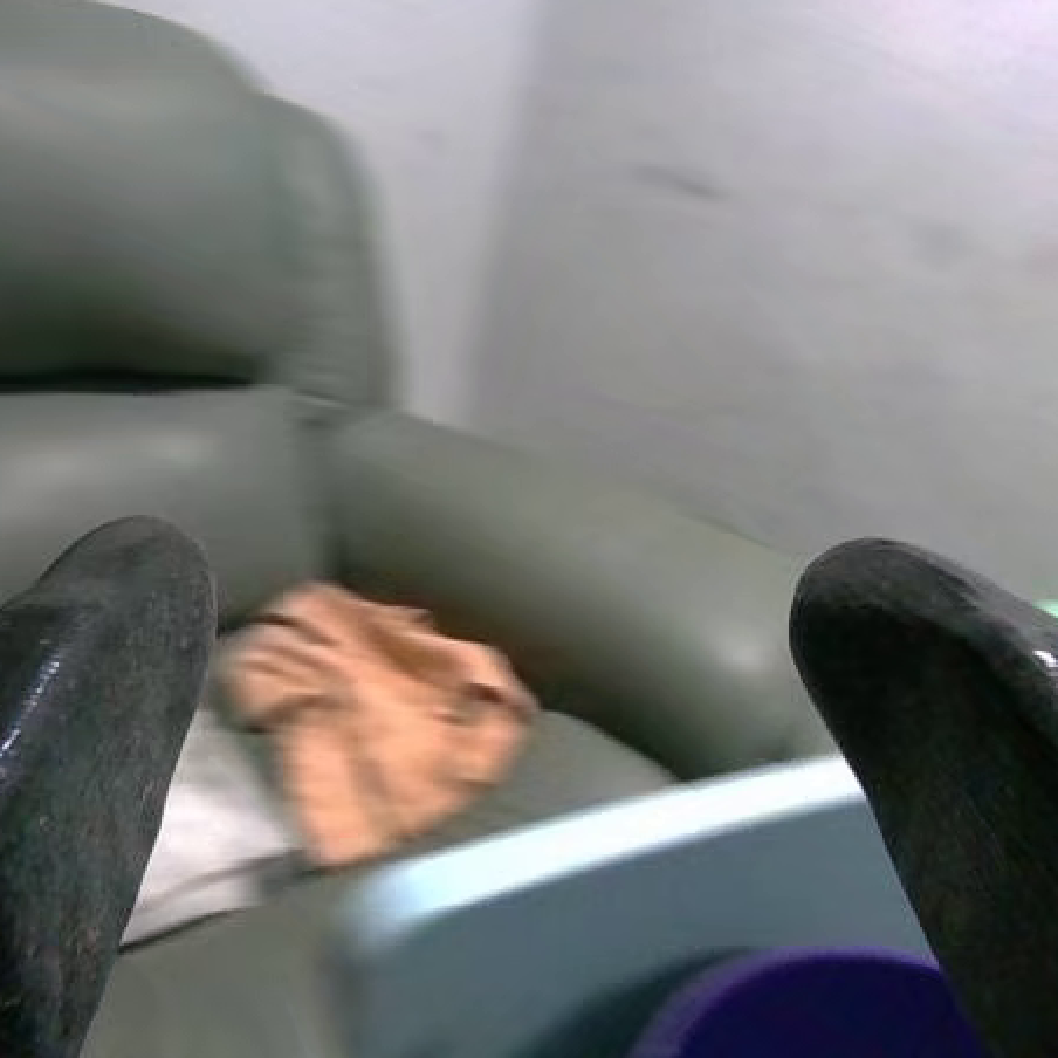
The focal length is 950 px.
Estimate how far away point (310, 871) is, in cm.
65.4
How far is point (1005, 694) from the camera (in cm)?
7.0
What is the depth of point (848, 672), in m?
0.093
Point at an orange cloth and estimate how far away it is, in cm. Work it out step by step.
Position in the image: (394, 719)
Edge pixels: (277, 752), (485, 648)
Size in the image = √((485 − 277)² + (752 − 648)²) = 233 px
Real size ≈ 19.4 cm
Depth = focal length × real size ÷ size in the image = 950 × 19.4 ÷ 233 = 79.1 cm
